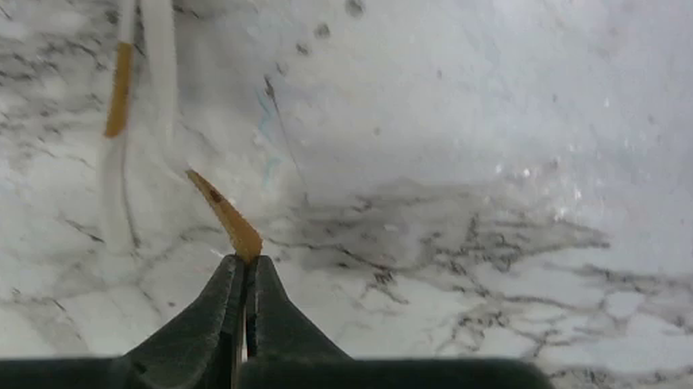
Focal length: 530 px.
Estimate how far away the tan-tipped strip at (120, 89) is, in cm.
18.6
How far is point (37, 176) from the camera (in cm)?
20.0
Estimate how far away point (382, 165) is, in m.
0.17
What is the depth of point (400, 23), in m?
0.15
